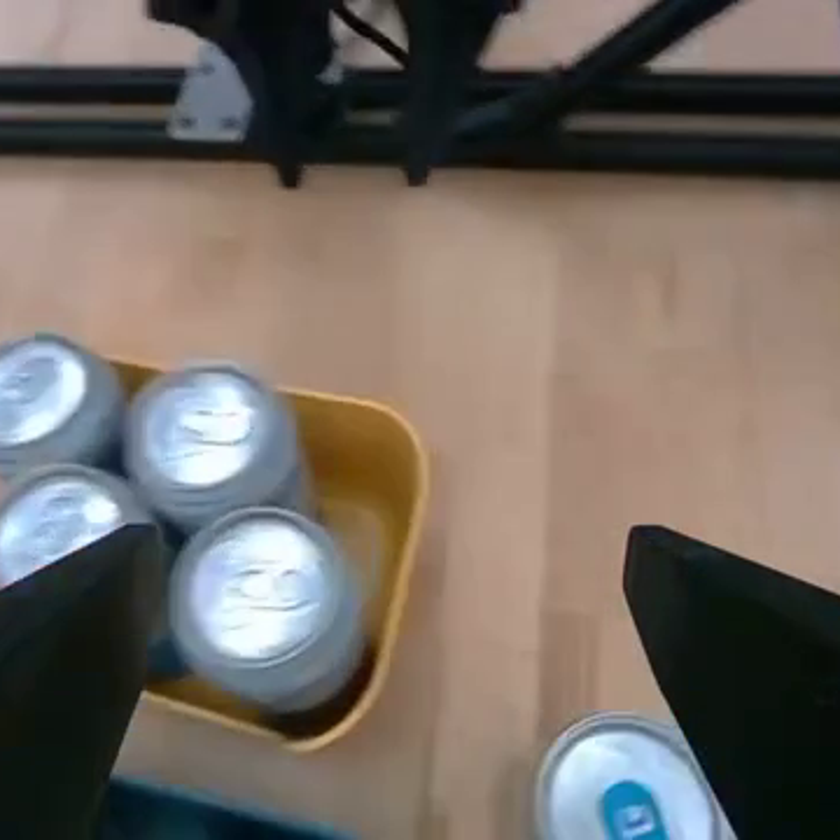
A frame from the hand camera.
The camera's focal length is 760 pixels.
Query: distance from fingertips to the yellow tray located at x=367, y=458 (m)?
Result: 0.248
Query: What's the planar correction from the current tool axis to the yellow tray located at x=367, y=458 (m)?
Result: right: 0.002; down: 0.081
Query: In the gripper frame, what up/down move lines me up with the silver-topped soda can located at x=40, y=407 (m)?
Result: down: 0.038
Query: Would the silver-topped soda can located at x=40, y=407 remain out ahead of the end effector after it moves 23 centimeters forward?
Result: No
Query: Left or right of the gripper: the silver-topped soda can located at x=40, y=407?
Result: left
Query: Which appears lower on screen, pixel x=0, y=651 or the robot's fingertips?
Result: Pixel x=0, y=651
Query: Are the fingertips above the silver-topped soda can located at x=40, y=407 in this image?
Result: No
